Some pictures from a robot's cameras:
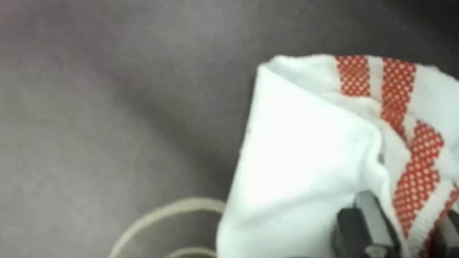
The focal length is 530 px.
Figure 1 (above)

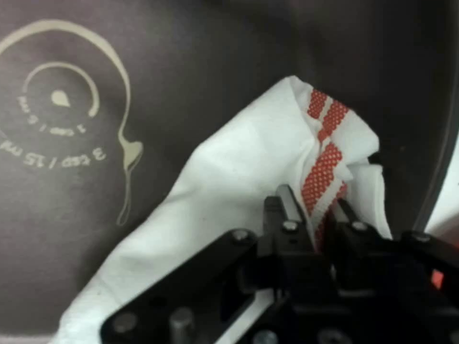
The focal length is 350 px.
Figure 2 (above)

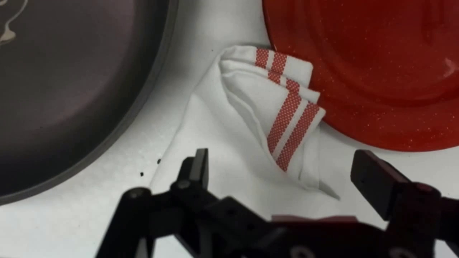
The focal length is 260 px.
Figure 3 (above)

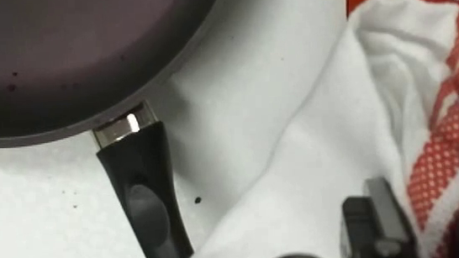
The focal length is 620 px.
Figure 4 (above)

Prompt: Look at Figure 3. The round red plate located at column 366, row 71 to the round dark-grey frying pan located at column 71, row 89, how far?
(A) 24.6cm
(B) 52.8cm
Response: A

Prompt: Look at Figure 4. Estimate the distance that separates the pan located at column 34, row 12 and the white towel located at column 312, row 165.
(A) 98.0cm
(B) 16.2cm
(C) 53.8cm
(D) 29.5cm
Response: D

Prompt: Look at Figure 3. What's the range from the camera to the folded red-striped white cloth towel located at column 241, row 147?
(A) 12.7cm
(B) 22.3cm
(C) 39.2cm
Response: B

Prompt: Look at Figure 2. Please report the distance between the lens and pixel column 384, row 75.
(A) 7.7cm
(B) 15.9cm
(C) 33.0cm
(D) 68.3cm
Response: B

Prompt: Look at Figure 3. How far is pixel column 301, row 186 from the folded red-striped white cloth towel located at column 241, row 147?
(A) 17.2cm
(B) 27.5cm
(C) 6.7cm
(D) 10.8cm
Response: C

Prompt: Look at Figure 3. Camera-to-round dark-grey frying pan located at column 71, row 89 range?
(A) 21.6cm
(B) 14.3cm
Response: A

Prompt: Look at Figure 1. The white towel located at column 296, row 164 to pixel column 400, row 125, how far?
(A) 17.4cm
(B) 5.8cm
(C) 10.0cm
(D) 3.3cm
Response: D

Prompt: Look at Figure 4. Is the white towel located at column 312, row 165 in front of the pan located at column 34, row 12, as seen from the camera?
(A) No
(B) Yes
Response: B

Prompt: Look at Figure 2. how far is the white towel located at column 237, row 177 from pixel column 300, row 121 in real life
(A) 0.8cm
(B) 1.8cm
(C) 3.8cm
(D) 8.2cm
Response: C

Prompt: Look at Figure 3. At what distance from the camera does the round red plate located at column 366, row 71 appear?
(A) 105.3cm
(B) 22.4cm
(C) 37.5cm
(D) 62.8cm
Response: B

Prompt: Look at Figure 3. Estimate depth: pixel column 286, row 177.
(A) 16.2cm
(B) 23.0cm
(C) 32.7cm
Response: B

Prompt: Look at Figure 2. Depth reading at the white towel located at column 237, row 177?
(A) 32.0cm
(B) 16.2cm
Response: B

